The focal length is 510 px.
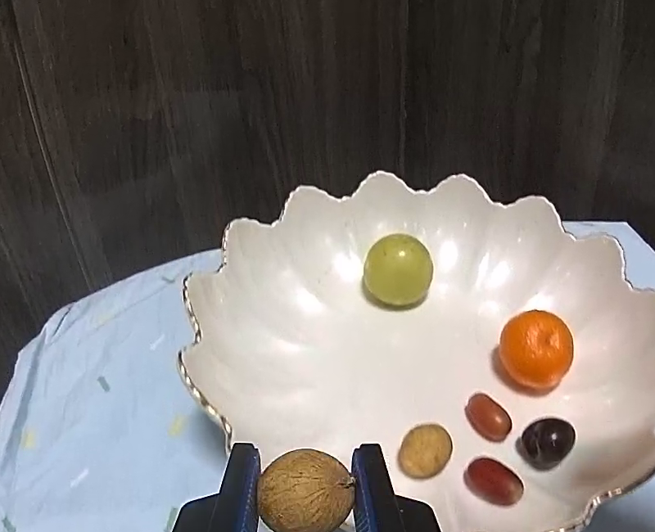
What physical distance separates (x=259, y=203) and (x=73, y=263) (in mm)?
208

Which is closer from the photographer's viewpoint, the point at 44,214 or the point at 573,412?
the point at 573,412

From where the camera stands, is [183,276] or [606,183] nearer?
[183,276]

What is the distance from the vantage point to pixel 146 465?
247 mm

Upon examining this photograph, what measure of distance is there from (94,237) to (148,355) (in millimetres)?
152

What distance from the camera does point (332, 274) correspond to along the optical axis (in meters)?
0.350

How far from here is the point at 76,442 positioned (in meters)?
0.256

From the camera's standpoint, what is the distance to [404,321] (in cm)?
33.2

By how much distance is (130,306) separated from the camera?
35.9cm

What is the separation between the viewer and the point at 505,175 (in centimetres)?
56.6

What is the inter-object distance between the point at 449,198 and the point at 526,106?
0.746 feet

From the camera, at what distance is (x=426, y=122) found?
2.036ft

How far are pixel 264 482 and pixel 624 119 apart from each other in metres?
0.487

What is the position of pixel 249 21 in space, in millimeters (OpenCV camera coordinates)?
(-70, -231, 428)

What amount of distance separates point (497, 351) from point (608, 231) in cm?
21.5

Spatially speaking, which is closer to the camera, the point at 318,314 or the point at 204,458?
the point at 204,458

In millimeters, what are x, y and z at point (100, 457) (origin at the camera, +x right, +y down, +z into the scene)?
(-129, 106, 249)

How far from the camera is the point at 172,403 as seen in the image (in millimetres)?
284

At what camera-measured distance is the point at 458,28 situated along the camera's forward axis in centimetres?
52.0

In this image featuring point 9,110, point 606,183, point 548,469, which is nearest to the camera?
point 548,469

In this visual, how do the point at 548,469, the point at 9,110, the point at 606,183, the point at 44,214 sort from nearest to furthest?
the point at 548,469
the point at 9,110
the point at 44,214
the point at 606,183

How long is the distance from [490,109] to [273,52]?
0.251 m

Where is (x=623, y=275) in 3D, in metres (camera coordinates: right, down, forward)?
(0.192, 0.001, 0.287)
